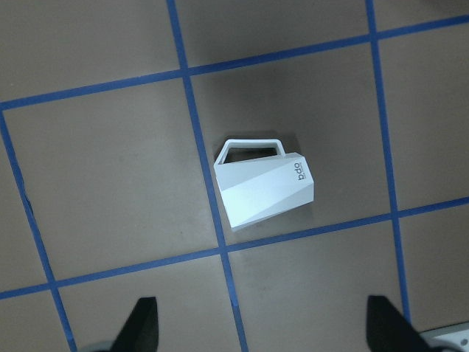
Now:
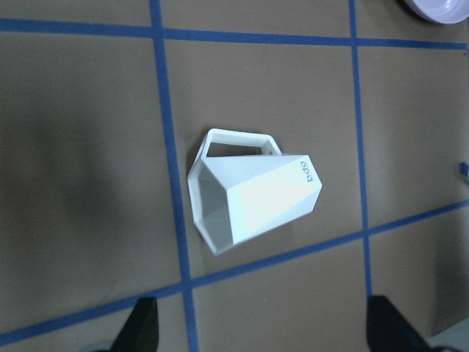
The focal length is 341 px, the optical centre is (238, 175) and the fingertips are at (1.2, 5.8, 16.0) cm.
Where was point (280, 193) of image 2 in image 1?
[270, 190]
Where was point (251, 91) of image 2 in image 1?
[264, 103]
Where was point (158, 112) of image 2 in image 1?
[191, 131]
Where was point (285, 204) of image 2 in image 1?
[276, 198]
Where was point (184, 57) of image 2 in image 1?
[207, 87]
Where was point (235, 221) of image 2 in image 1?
[230, 213]
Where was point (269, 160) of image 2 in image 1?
[267, 163]
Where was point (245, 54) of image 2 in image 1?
[256, 73]
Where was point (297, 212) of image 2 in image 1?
[290, 204]
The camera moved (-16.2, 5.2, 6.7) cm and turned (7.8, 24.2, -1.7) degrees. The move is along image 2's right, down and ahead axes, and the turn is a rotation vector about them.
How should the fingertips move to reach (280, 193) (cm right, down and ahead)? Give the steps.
Match in image 1: (270, 190)
Lens distortion: small
With the camera's turn undone = (270, 190) rotated by (-7.8, -24.2, 1.7) degrees = (119, 239)
Shift in x = 119 − 280 = -161 px
Pixels from centre = 119 − 238 = -119 px
Depth = (focal length × move right − pixels from centre × move ahead) ÷ shift = (341 × (-16.2) − (-119) × 6.7) ÷ (-161) = (-5524.2 − (-797.3)) ÷ (-161) = -4726.9 ÷ (-161) = 29.4 cm
Right of the camera = (x − centre x) × depth ÷ focal length = (280 − 238) × 29.4 ÷ 341 = 3.6 cm
Down from the camera = (y − centre y) × depth ÷ focal length = (193 − 175) × 29.4 ÷ 341 = 1.6 cm
From the fingertips = (right, down, depth) − fingertips = (3.6, 1.6, 29.4) − (1.2, 5.8, 16.0) = (2.4, -4.2, 13.4) cm
Between the fingers? no
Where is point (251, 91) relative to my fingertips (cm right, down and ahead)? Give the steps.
Match in image 1: (264, 103)
Lens distortion: small
With the camera's turn undone = (264, 103) rotated by (-7.8, -24.2, 1.7) degrees = (117, 147)
Shift in x = 117 − 251 = -134 px
Pixels from centre = 117 − 238 = -121 px
Depth = (focal length × move right − pixels from centre × move ahead) ÷ shift = (341 × (-16.2) − (-121) × 6.7) ÷ (-134) = (-5524.2 − (-810.7)) ÷ (-134) = -4713.5 ÷ (-134) = 35.2 cm
Right of the camera = (x − centre x) × depth ÷ focal length = (251 − 238) × 35.2 ÷ 341 = 1.3 cm
Down from the camera = (y − centre y) × depth ÷ focal length = (91 − 175) × 35.2 ÷ 341 = -8.7 cm
From the fingertips = (right, down, depth) − fingertips = (1.3, -8.7, 35.2) − (1.2, 5.8, 16.0) = (0.1, -14.5, 19.2) cm
Between the fingers? no
